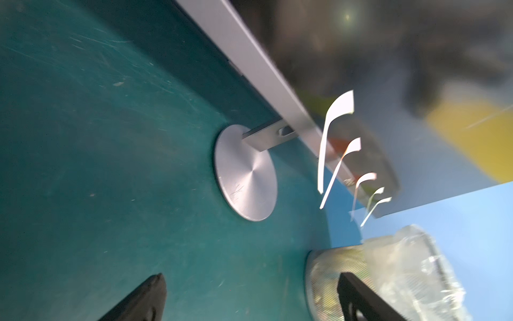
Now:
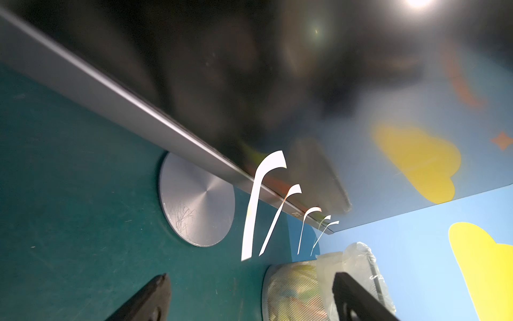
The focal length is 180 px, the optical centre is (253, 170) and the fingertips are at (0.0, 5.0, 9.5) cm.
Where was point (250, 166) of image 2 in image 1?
[317, 111]
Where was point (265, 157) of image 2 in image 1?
[334, 100]
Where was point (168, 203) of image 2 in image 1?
[222, 178]
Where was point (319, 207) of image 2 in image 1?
[374, 173]
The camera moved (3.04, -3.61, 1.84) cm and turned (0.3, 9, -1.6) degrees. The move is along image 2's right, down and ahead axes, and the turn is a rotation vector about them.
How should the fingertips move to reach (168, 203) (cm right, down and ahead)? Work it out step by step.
Match in image 1: (222, 178)
Lens distortion: small
With the camera's turn undone = (222, 178) rotated by (-0.3, -9, 1.6) degrees = (192, 178)
Disparity in y = 178 − 203 = -25 px
Pixels from centre = 178 − 170 = 8 px
Depth = (focal length × move down − pixels from centre × move ahead) / disparity = (180 × (-3.61) − 8 × 1.84) / (-25) = (-649.8 − 14.72) / (-25) = -664.52 / (-25) = 26.6 cm
Right of the camera ≈ -12.7 cm
Down from the camera ≈ 4.6 cm
Offset = (right, down, depth) − fingertips = (-12.7, 4.6, 26.6) − (0.0, 5.0, 9.5) = (-12.7, -0.4, 17.1) cm
Between the fingers? no
